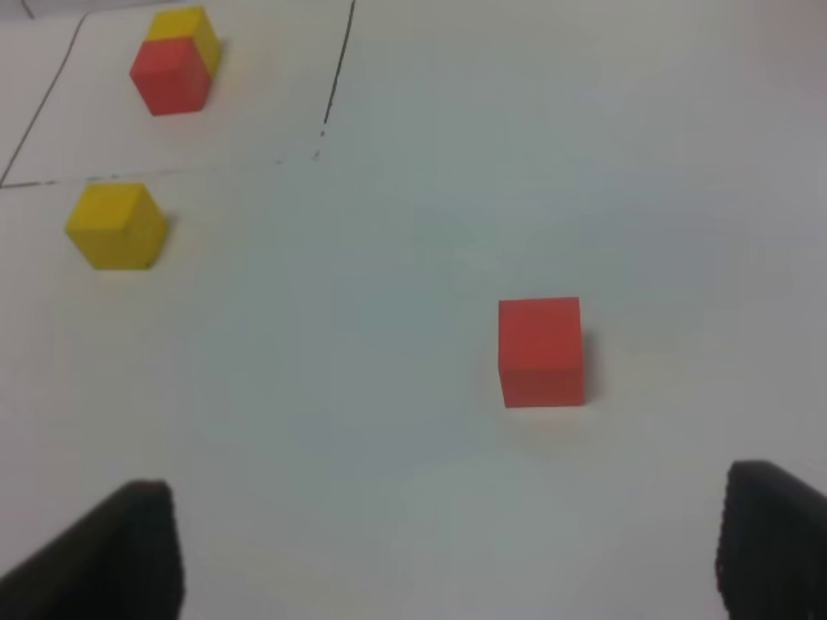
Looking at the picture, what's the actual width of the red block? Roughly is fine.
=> It's about 4cm across.
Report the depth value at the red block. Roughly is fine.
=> The camera is 37cm from the red block.
